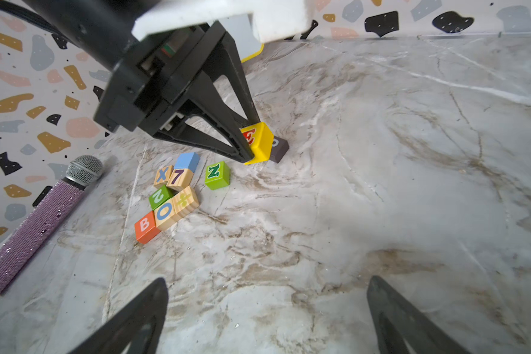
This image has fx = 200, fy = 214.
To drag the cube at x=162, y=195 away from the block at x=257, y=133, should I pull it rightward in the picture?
no

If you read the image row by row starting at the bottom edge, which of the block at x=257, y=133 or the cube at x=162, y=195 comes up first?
the cube

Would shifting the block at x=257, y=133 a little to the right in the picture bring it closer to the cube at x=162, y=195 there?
no

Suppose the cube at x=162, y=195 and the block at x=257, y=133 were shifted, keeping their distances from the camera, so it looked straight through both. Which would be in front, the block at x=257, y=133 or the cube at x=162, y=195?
the block

